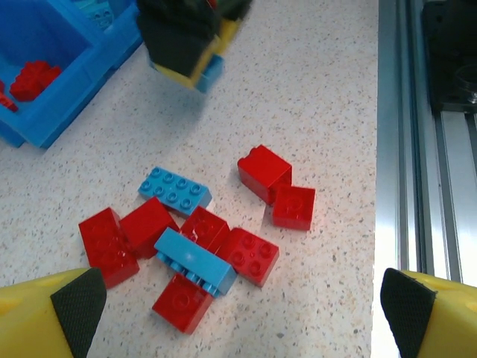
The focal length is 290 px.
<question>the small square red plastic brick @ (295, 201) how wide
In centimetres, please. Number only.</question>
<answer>3.1</answer>
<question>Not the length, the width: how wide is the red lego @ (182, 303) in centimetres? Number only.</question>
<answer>3.5</answer>
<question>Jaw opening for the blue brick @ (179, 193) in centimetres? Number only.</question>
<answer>3.0</answer>
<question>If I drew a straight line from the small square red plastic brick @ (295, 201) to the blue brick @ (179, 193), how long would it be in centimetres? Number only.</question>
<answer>10.5</answer>
